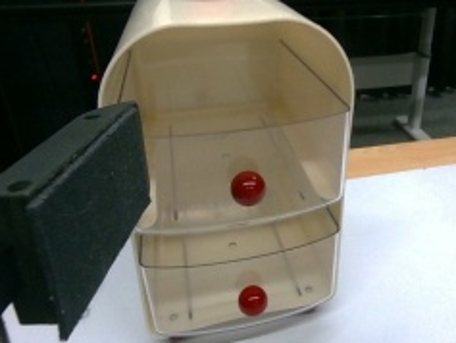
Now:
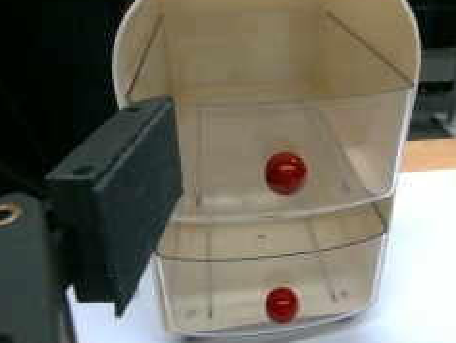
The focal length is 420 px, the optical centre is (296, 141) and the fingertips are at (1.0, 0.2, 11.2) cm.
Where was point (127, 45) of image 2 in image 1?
[110, 87]
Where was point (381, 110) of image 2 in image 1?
[328, 130]
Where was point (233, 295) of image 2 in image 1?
[210, 297]
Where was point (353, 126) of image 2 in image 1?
[307, 142]
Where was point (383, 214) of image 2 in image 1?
[336, 216]
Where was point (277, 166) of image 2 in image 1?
[241, 182]
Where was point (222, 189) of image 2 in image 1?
[195, 204]
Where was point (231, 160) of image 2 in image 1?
[202, 177]
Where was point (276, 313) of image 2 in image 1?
[248, 308]
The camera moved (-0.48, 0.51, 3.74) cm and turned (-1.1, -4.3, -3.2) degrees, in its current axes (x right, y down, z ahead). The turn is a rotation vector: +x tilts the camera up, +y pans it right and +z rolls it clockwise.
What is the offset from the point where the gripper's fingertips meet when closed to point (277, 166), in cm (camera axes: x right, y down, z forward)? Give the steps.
In image 1: (241, 182)
Lens distortion: small
With the camera's turn undone = (241, 182) rotated by (1.1, 4.3, 3.2) degrees = (271, 171)
Shift in x = 271 - 277 = -6 px, too small to triangulate
Estimated depth ~ 16.6 cm
Right of the camera = (x - centre x) * depth / focal length = (277 - 296) * 16.6 / 420 = -0.8 cm
Down from the camera = (y - centre y) * depth / focal length = (166 - 141) * 16.6 / 420 = 1.0 cm
Offset = (right, down, depth) - fingertips = (-0.8, 1.0, 16.6) - (1.0, 0.2, 11.2) = (-1.8, 0.8, 5.4) cm
Between the fingers? no
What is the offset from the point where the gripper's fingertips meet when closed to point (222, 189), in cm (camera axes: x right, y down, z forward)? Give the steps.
In image 1: (195, 204)
Lens distortion: small
With the camera's turn undone = (195, 204) rotated by (1.1, 4.3, 3.2) degrees = (225, 190)
Shift in x = 225 - 222 = 3 px, too small to triangulate
Estimated depth ~ 18.5 cm
Right of the camera = (x - centre x) * depth / focal length = (222 - 296) * 18.5 / 420 = -3.3 cm
Down from the camera = (y - centre y) * depth / focal length = (189 - 141) * 18.5 / 420 = 2.1 cm
Offset = (right, down, depth) - fingertips = (-3.3, 2.1, 18.5) - (1.0, 0.2, 11.2) = (-4.3, 1.9, 7.3) cm
Between the fingers? no
